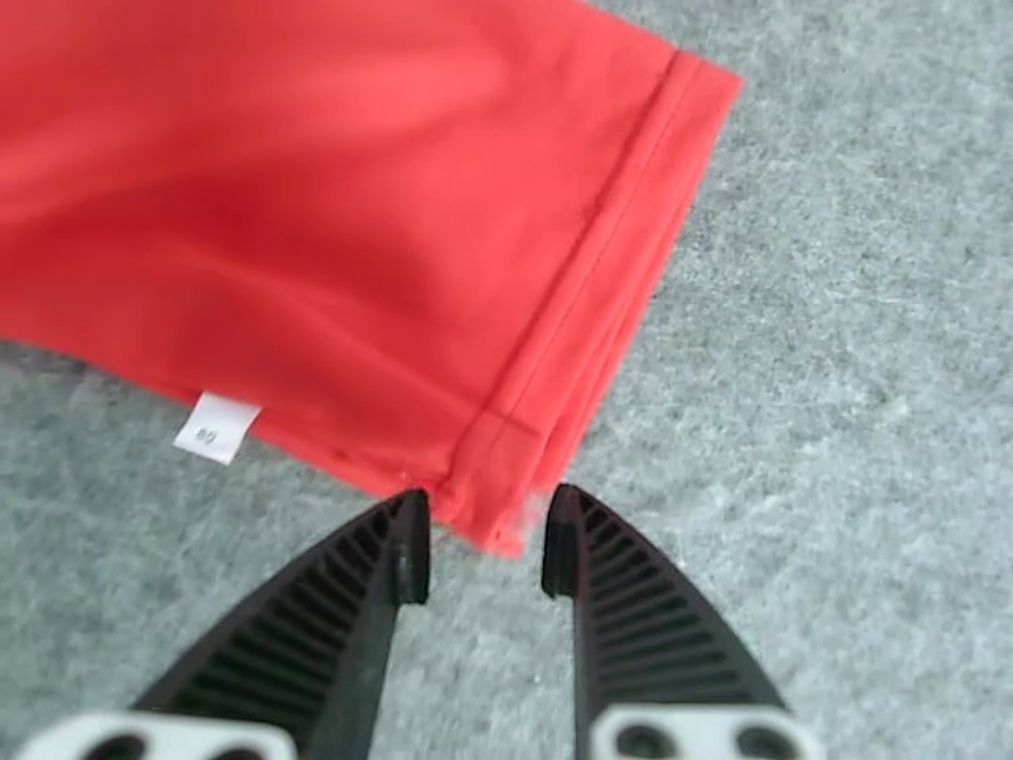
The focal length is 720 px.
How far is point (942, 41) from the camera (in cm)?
19.8
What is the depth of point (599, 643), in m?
0.09
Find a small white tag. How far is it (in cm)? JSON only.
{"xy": [217, 429], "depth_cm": 18.8}
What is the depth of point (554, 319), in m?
0.19
